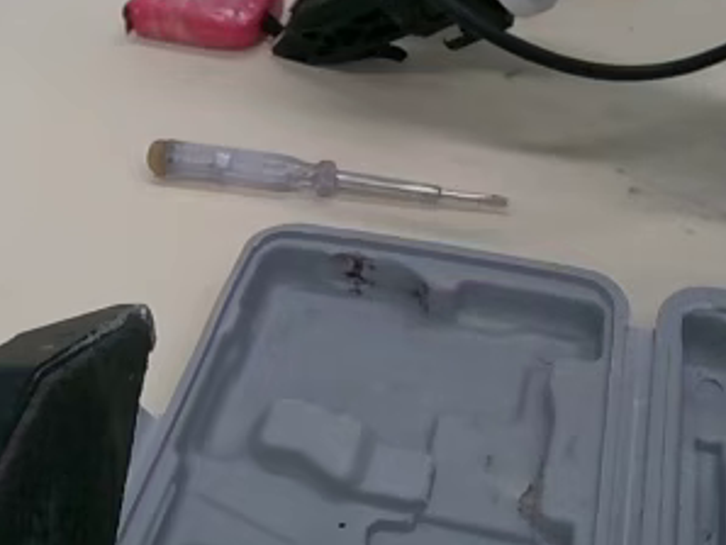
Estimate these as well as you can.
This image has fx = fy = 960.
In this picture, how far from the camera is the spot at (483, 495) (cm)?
Estimated at 25.3 cm.

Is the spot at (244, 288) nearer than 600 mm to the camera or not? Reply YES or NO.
YES

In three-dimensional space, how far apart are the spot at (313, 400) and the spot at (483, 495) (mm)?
~56 mm

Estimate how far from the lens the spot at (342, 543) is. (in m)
About 0.245 m from the camera.

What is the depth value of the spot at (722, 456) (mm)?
The spot at (722, 456) sits about 246 mm away.

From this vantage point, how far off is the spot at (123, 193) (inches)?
It's 13.7 in away.

